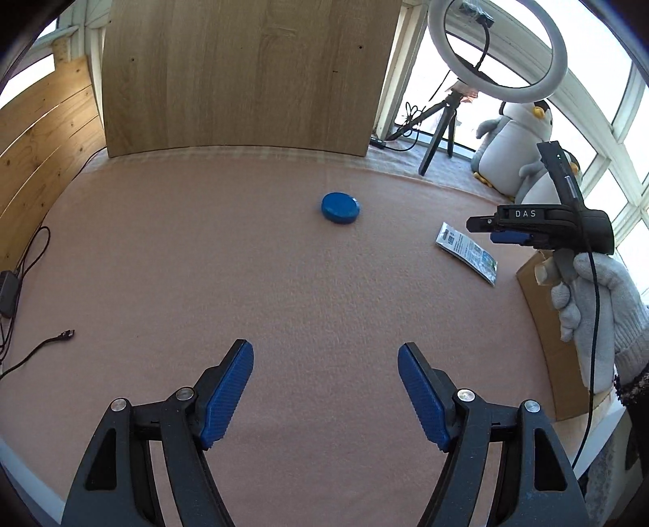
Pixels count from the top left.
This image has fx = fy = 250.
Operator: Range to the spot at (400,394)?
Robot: 20.2cm
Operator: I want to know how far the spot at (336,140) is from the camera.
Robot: 39.8cm
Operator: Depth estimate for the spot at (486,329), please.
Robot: 25.5cm
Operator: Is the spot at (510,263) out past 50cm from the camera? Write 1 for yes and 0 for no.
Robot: 0
